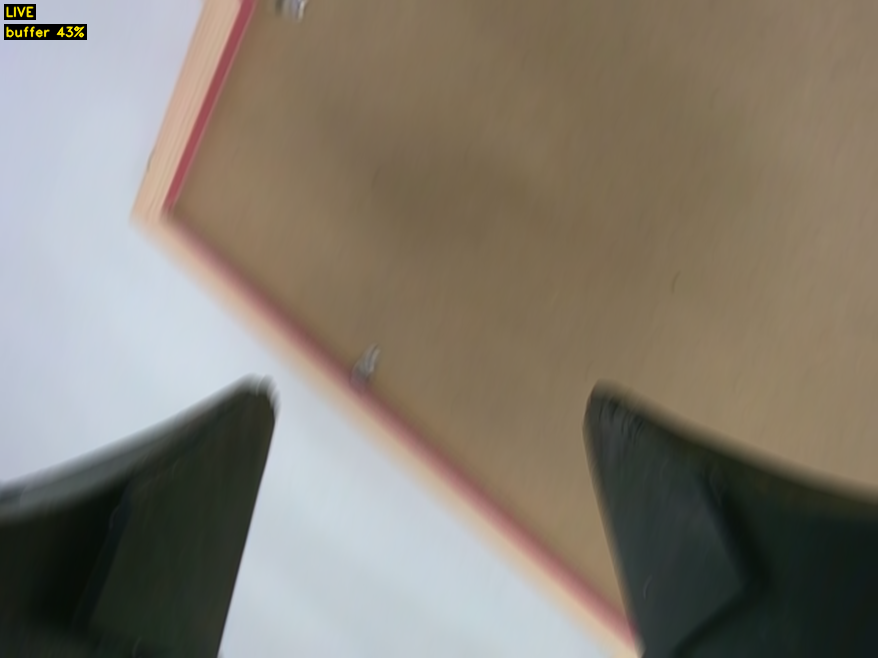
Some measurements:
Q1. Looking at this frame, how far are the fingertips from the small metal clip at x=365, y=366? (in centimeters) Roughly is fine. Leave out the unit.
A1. 10

